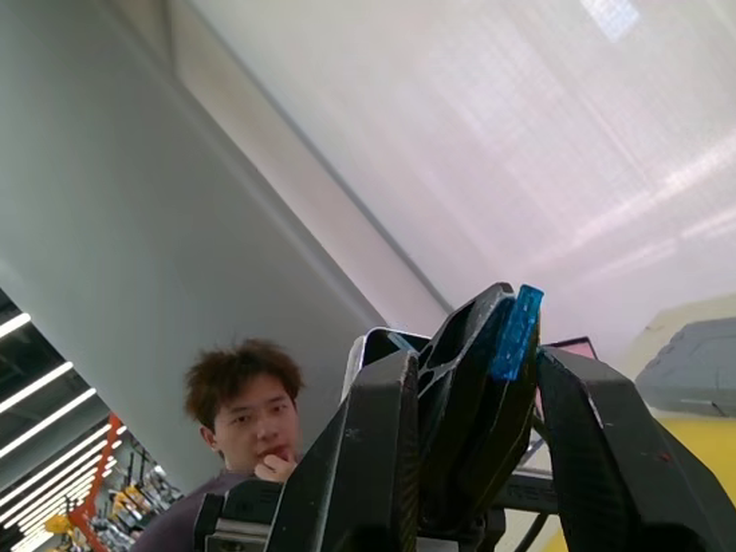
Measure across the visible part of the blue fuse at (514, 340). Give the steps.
Actual size ≈ 1.8 cm
Endpoints: (501, 379), (533, 287)
Size in the image = √((533 - 501)² + (379 - 287)²) = 97 px
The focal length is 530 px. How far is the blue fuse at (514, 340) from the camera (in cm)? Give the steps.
Distance from the camera = focal length × actual size / size in the image = 530 × 1.8 / 97 = 9.8 cm
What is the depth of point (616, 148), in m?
0.853
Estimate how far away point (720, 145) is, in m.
0.732
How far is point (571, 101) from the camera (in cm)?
85.0
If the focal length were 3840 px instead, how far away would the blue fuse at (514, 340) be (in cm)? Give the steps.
Distance from the camera = focal length × actual size / size in the image = 3840 × 1.8 / 97 = 71.3 cm
